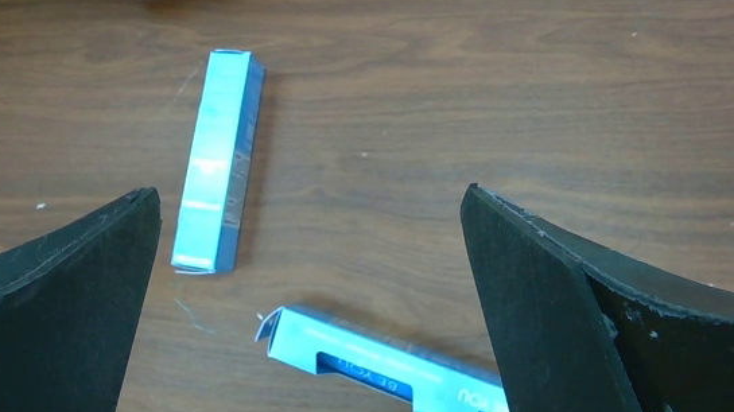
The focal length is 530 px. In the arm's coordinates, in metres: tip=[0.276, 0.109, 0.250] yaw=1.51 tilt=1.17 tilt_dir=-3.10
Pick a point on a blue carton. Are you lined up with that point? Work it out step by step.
Blue carton: pixel (454, 395)
Going straight down, the gripper lands at: (393, 251)
Gap right in the image: about 0.036 m
Gap up in the image: about -0.086 m
Image right, in the arm's axes = (cos(yaw), sin(yaw)) = (cos(1.51), sin(1.51)) = (0.061, 0.998)
Image up, in the arm's axes = (-sin(yaw), cos(yaw)) = (-0.998, 0.061)
Move = gap right * image right + gap up * image up = 0.036 * (0.061, 0.998) + (-0.086) * (-0.998, 0.061) = (0.088, 0.031) m
Goal = tip + move = (0.276, 0.109) + (0.088, 0.031) = (0.364, 0.140) m
Distance to move = sqrt(0.088^2 + 0.031^2) = 0.093 m
Lined up (within 0.02 m)? 0.093 >= 0.02, so no
